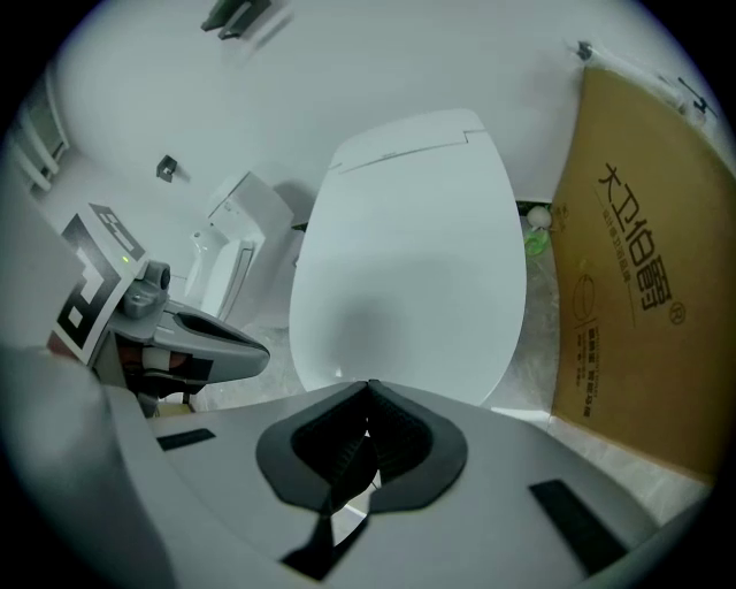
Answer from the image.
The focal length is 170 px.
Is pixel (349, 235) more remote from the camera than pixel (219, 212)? No.
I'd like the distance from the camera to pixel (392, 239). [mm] 247 millimetres.
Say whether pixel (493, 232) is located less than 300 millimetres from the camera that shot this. Yes.
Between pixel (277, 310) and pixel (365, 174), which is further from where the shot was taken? Pixel (277, 310).
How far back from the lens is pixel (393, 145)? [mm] 317 millimetres.
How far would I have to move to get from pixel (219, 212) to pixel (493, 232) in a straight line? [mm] 1016 millimetres.
